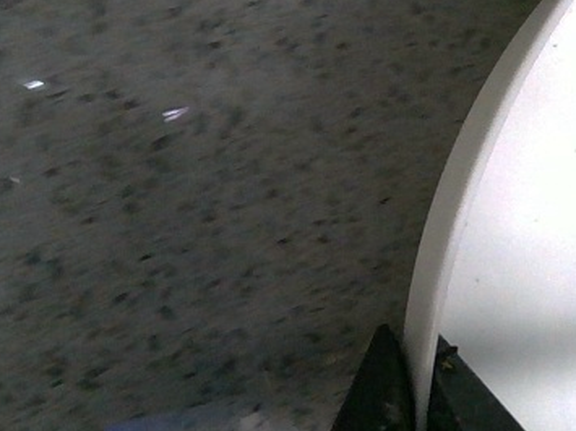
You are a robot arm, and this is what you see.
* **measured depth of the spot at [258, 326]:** 4.9 inches
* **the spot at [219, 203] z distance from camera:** 4.8 inches
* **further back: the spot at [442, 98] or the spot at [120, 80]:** the spot at [442, 98]
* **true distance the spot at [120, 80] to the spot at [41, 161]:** 0.7 inches
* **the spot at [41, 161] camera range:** 4.3 inches
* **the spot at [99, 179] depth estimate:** 4.5 inches
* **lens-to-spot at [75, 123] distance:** 4.4 inches
